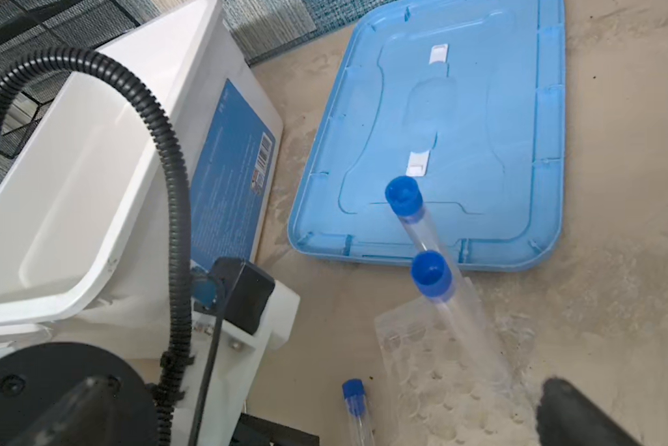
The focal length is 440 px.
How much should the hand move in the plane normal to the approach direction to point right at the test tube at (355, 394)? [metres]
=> Right: 0.025 m, down: 0.200 m.
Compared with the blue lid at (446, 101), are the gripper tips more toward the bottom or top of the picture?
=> Bottom.
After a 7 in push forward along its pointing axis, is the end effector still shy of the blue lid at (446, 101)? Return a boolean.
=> True
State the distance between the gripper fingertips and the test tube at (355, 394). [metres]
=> 0.253 m.
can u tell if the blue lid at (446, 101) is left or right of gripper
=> Right.
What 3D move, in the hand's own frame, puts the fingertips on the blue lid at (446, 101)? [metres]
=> Right: 0.127 m, down: 0.063 m, forward: 0.358 m.
